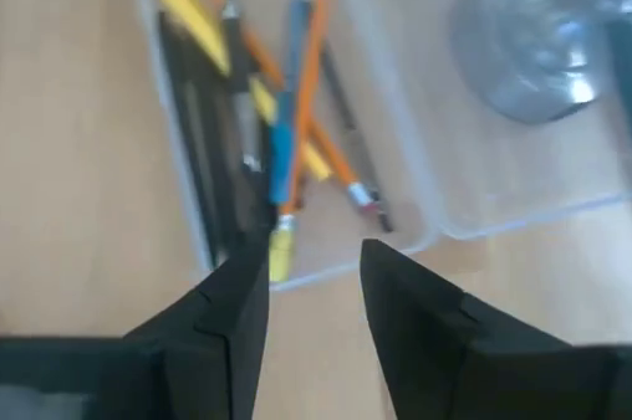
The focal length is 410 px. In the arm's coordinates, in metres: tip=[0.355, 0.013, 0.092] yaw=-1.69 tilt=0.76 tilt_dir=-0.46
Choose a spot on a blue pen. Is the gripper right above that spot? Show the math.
Blue pen: at (283, 132)
Where the gripper would land: (237, 300)
Offset right in the picture ≈ 0.015 m
Offset up in the picture ≈ 0.084 m
Picture right, in the arm's axes = (cos(yaw), sin(yaw)) = (cos(-1.69), sin(-1.69)) = (-0.119, -0.993)
Picture up, in the arm's axes = (-sin(yaw), cos(yaw)) = (0.993, -0.119)
Move = offset right · picture right + offset up · picture up = 0.015 · (-0.119, -0.993) + 0.084 · (0.993, -0.119) = (0.082, -0.025) m
New position = tip + move = (0.355, 0.013) + (0.082, -0.025) = (0.437, -0.012) m
Length of the move = √(0.082² + (-0.025)²) = 0.086 m
Lined up (within 0.02 m)? 0.086 ≥ 0.02, so no
